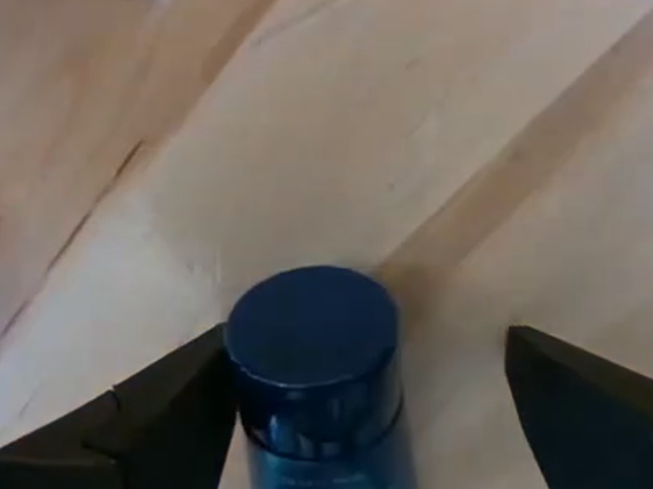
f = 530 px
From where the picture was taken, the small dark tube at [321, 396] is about 0.084 metres away.
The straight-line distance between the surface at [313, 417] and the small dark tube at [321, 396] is 0.005 metres.
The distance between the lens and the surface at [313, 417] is 0.085 metres.
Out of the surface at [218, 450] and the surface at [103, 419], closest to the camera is the surface at [103, 419].
